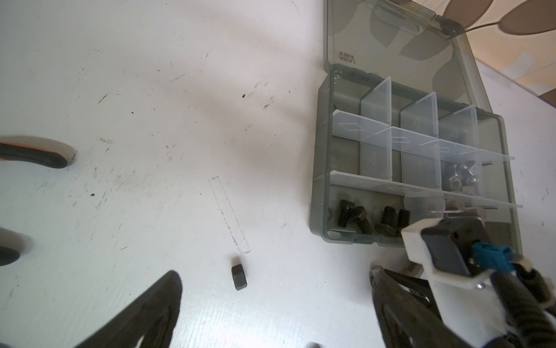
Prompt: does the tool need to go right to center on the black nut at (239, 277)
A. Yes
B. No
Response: B. No

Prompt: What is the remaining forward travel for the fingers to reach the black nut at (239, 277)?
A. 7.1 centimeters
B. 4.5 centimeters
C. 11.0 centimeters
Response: A. 7.1 centimeters

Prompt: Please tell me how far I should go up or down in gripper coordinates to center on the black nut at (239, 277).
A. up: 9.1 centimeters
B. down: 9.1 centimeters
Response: B. down: 9.1 centimeters

